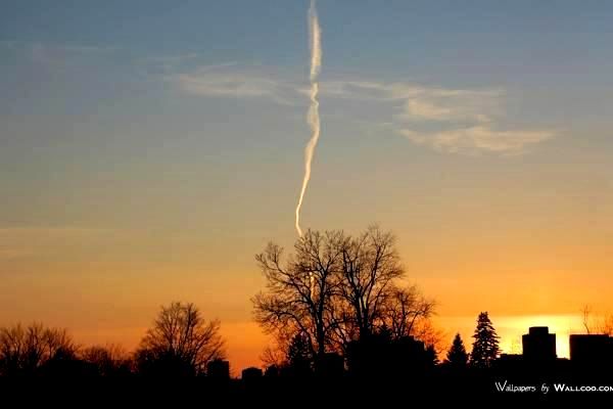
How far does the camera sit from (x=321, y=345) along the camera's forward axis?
75.9 m

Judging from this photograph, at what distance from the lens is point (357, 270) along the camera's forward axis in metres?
78.4

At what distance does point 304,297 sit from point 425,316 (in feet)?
29.9

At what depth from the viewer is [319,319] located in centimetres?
7638

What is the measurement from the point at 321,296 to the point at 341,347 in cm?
396

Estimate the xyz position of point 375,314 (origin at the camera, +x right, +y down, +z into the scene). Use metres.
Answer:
(4.84, 7.70, 77.12)

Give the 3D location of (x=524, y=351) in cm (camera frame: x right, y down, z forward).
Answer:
(1006, 676, 5072)

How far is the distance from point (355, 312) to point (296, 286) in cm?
447

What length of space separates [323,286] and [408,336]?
738 cm

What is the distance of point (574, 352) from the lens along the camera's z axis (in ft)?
158

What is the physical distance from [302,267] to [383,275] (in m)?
5.81

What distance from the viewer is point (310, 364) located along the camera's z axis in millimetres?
74688

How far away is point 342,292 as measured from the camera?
7750 cm

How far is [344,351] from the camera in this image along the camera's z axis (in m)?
74.3

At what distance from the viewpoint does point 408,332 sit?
261 feet

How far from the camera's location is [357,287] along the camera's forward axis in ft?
255

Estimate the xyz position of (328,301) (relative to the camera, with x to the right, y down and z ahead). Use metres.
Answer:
(1.54, 6.78, 77.25)

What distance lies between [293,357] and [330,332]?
3285mm
